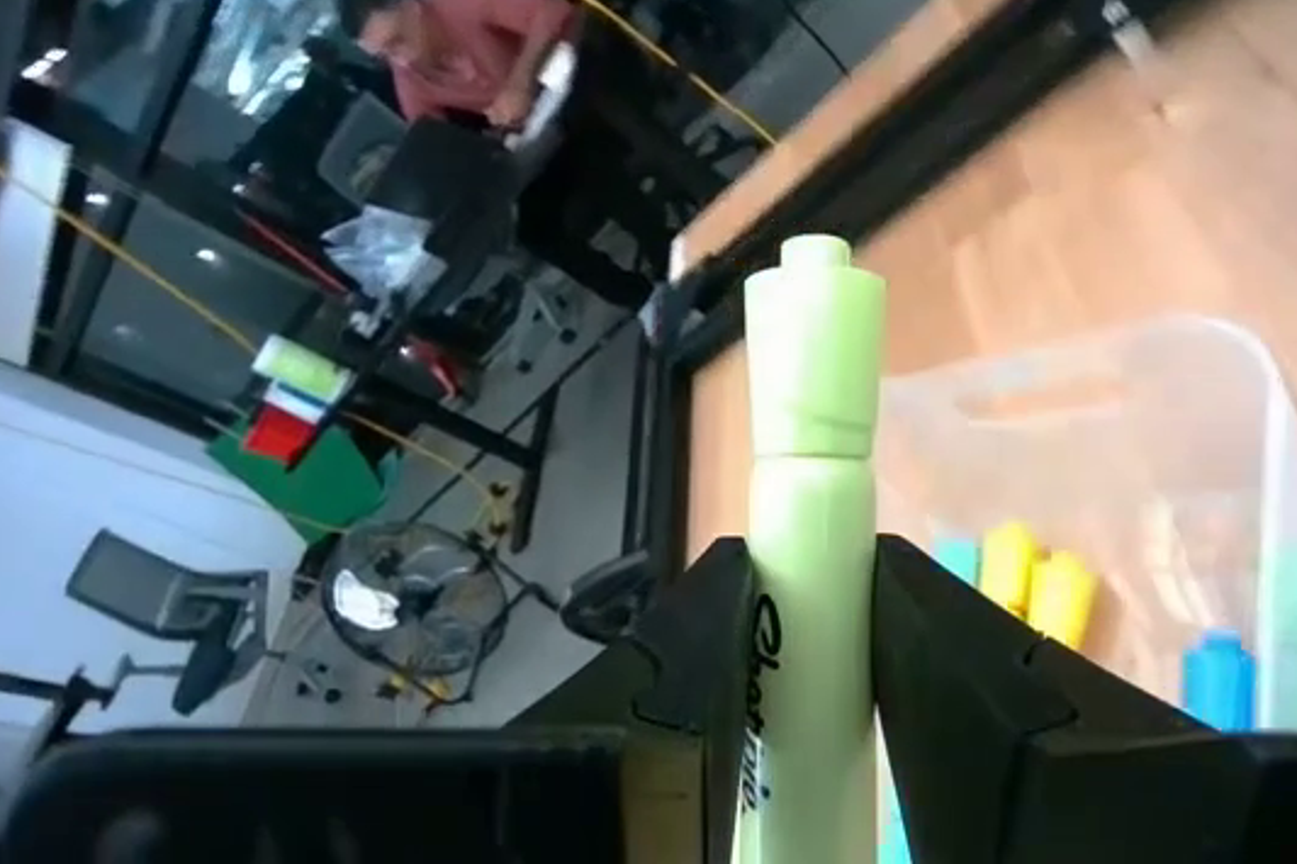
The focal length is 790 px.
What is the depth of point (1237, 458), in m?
0.22
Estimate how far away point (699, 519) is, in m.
0.45
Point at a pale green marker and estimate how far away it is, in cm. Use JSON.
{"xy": [813, 354], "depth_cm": 9.6}
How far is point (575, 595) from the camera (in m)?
0.44
